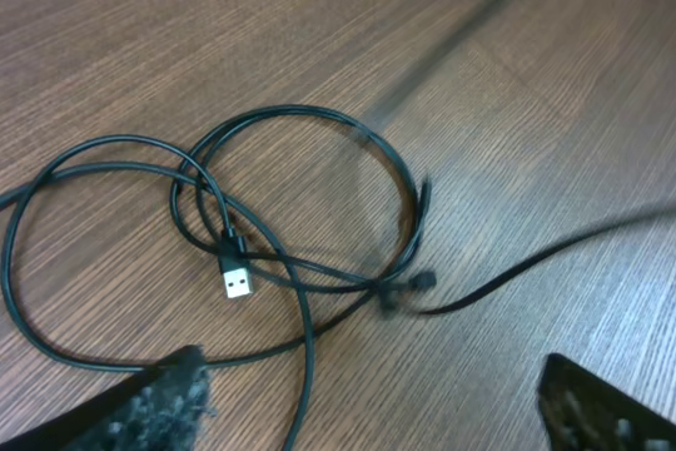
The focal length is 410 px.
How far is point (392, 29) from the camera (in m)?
0.305
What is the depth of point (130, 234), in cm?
20.2
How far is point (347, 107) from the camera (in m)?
0.267
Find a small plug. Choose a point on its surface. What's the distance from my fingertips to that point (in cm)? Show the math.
Where the fingertips would meet: pixel (374, 370), depth ≈ 9.5 cm
Small plug: pixel (234, 269), depth ≈ 20.4 cm
Ahead = object depth − fingertip depth = 20.4 − 9.5 = 10.9 cm
Right of the fingertips ≈ -7.1 cm
Down from the fingertips ≈ -1.2 cm
Distance = √(ahead² + right² + down²) = √(10.9² + (-7.1)² + (-1.2)²) = 13.1 cm
